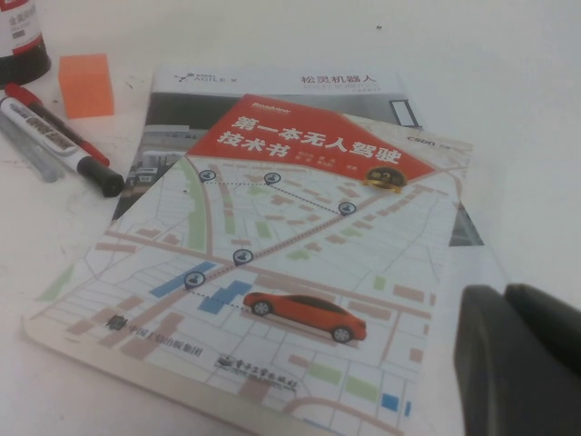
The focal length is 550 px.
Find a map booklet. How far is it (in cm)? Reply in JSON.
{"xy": [263, 291], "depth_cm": 27.0}
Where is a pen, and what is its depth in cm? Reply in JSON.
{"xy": [14, 91], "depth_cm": 43.0}
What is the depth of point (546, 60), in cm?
53.4
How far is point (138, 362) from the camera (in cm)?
23.7
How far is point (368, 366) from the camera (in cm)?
23.8
